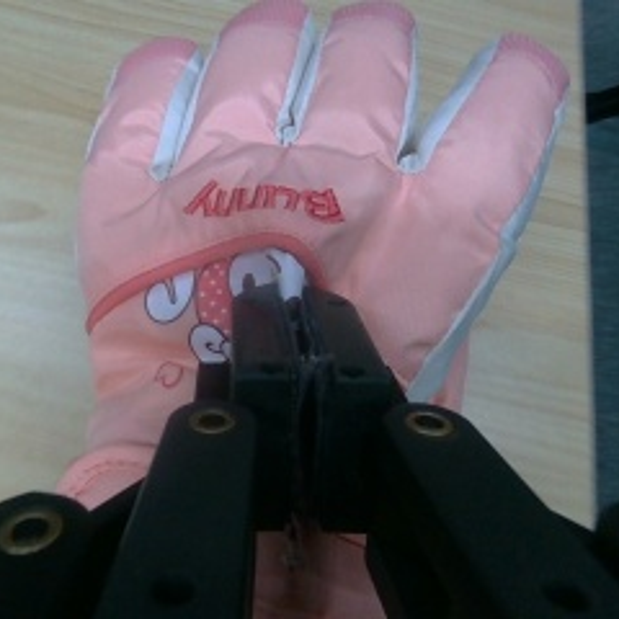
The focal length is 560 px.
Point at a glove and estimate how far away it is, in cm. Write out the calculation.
Pixel: (266, 174)
Opposite edges: (78, 242), (502, 273)
Size in the image = sqrt((502 - 78)^2 + (273 - 242)^2) = 425 px
Actual size ≈ 10.7 cm
Distance from the camera = focal length * actual size / size in the image = 560 * 10.7 / 425 = 14.1 cm
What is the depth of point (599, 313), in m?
0.92
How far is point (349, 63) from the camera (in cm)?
14.6
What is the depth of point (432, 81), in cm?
27.4
